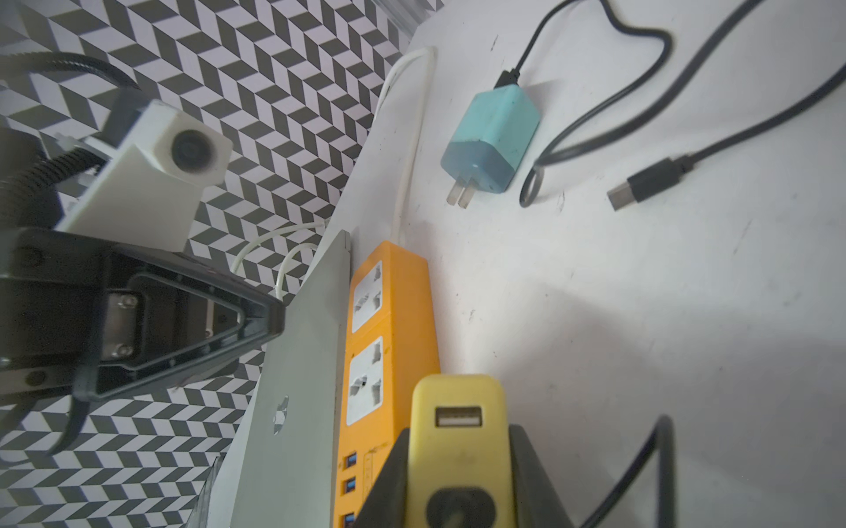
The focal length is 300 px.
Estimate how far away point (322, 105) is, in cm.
43.1
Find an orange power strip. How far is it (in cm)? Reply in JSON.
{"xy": [392, 342], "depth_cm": 14.2}
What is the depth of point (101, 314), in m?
0.129
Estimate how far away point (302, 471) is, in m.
0.214
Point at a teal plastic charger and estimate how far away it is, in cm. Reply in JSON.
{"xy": [489, 144], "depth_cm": 14.9}
